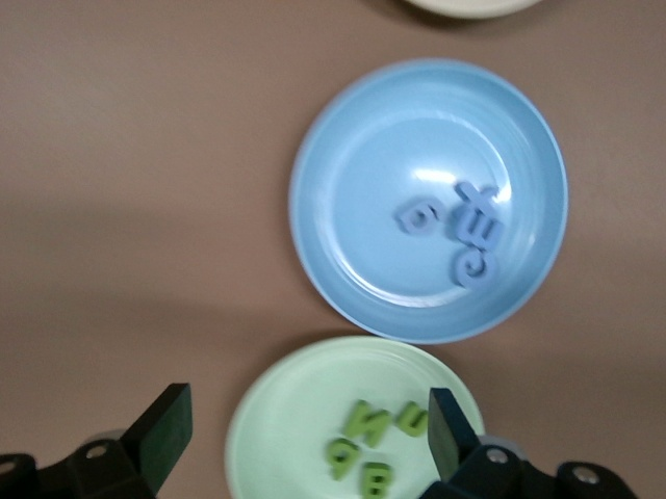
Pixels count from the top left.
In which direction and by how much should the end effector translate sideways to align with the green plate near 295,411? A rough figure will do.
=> 2 centimeters to the left
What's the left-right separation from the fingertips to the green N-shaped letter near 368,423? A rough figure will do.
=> 4 centimeters to the right
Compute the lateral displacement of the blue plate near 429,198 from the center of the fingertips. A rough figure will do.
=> 8 centimeters to the right
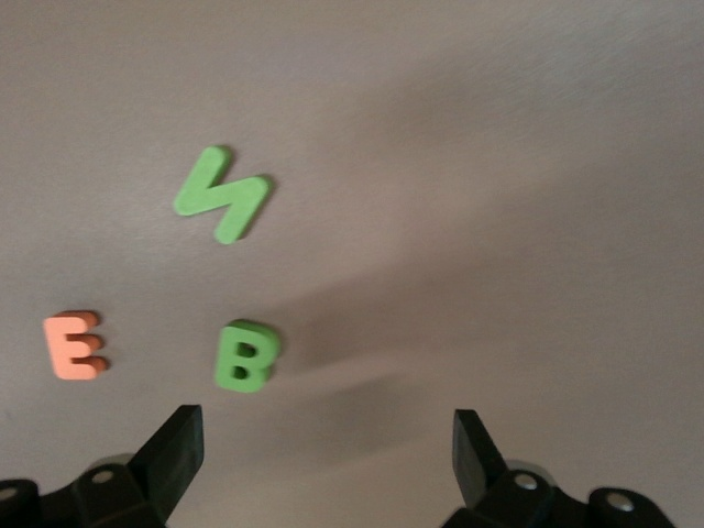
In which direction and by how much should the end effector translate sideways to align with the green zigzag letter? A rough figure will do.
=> 5 centimeters to the left
